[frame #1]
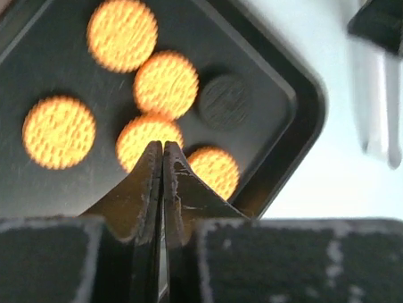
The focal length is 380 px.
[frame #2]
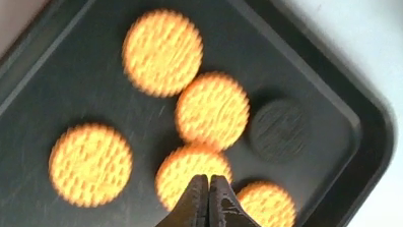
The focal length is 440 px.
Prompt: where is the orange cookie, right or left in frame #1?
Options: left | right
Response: left

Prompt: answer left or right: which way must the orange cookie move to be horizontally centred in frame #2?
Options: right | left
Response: right

